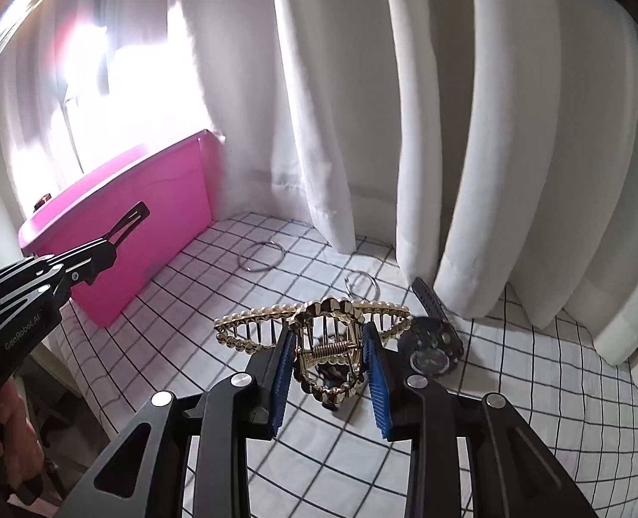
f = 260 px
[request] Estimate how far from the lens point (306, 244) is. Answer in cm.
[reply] about 41.6 cm
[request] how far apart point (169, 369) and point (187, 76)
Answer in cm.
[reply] about 43.8 cm
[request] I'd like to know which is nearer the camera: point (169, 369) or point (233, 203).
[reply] point (169, 369)
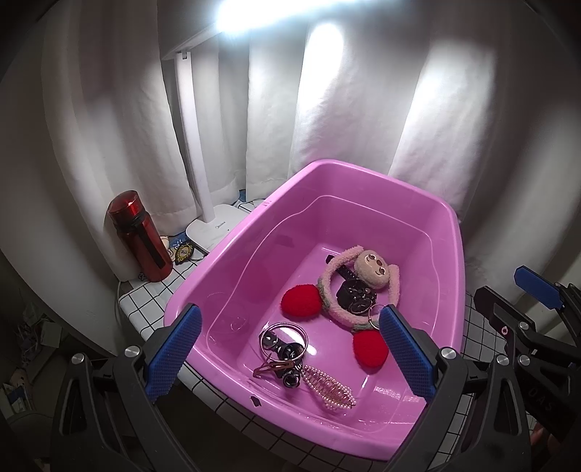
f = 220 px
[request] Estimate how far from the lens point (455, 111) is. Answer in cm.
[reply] about 20.0 cm
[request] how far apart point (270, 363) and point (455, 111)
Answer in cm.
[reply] about 44.0 cm
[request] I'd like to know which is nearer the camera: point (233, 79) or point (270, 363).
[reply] point (270, 363)
